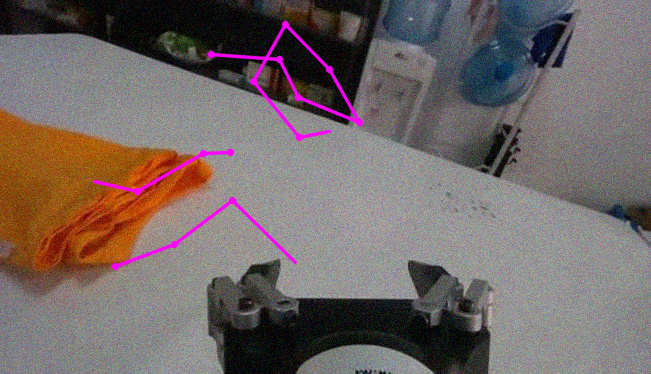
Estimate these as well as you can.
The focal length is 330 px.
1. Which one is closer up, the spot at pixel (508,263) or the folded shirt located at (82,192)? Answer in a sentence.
Checking the spot at pixel (508,263) against the folded shirt located at (82,192), the one with less depth is the folded shirt located at (82,192).
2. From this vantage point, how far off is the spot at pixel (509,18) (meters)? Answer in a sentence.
From the viewpoint of this photo, the spot at pixel (509,18) is 1.31 meters away.
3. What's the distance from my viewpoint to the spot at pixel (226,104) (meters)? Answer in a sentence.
Looking through the camera, the spot at pixel (226,104) is about 0.61 meters away.
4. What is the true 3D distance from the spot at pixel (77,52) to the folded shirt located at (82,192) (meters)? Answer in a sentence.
As the crow flies, the spot at pixel (77,52) to the folded shirt located at (82,192) is 0.55 meters.
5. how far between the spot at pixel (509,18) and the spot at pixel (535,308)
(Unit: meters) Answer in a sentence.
The vector from the spot at pixel (509,18) to the spot at pixel (535,308) has a length of 1.35 meters.
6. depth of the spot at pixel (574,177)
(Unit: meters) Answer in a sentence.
From the viewpoint of this photo, the spot at pixel (574,177) is 1.83 meters away.
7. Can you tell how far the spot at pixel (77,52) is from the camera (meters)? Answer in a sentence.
Measured from the camera, the spot at pixel (77,52) is 0.65 meters away.
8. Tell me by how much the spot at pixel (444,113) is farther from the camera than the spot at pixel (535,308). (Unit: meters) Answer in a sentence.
Depth-wise, the spot at pixel (444,113) exceeds the spot at pixel (535,308) by 1.48 meters.
